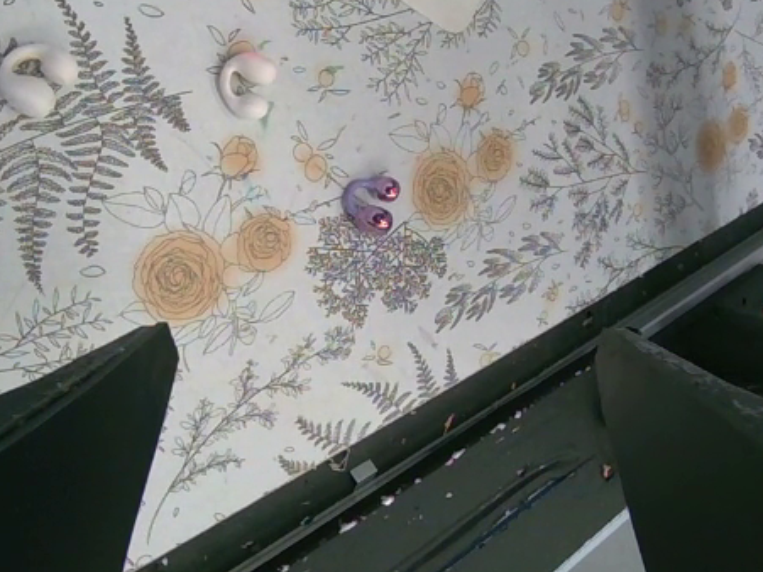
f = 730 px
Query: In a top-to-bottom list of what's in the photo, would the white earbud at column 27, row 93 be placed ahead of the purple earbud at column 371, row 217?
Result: yes
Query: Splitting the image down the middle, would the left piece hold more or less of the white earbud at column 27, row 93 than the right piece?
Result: more
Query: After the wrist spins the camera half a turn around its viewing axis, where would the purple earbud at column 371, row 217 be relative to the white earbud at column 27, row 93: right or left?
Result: left
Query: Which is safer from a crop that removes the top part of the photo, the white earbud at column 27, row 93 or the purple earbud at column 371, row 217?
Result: the purple earbud
